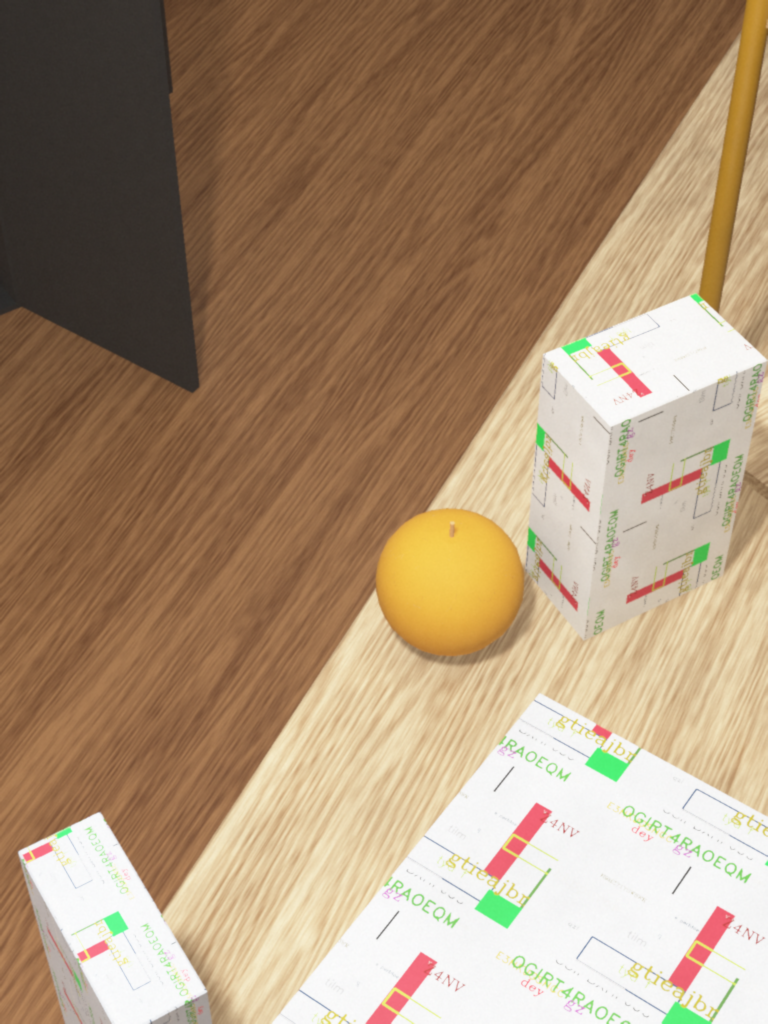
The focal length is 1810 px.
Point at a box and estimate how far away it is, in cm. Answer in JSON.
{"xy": [640, 462], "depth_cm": 93.3}
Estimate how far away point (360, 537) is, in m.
2.10
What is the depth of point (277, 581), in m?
2.06
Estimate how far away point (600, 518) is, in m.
0.95
